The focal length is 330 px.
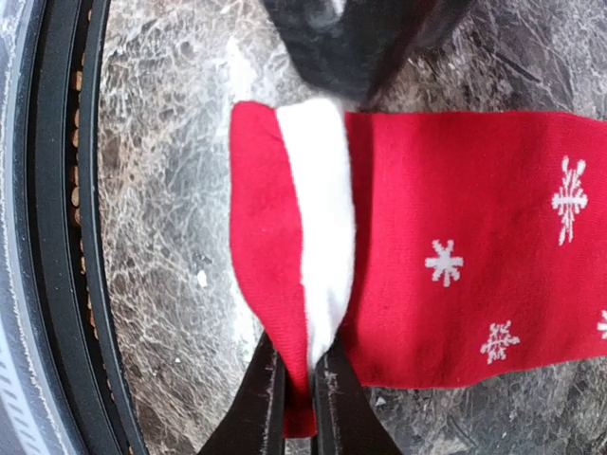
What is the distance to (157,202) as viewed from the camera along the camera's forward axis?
0.100 m

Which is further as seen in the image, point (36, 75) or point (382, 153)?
point (36, 75)

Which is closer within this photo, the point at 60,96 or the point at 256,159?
the point at 256,159

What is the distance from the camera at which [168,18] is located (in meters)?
0.093

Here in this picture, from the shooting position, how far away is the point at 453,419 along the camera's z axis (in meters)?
0.091

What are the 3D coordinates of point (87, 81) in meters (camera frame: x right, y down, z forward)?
(-0.080, -0.057, 0.100)

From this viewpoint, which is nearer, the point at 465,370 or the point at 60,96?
the point at 465,370

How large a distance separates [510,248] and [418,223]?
29 millimetres

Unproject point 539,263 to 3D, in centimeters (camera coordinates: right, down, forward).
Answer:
(7.0, 1.0, 7.5)

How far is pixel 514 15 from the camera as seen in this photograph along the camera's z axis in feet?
0.242

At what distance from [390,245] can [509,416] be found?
8.5 cm

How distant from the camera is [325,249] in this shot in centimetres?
7.0

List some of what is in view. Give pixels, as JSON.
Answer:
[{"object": "white cuff band", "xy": [322, 237]}]

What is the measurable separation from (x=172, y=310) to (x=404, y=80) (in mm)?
104

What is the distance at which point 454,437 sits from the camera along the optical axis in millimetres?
92

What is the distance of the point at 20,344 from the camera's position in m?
0.118

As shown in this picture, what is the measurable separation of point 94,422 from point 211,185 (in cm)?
13.3

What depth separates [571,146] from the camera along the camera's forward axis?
7.0 cm
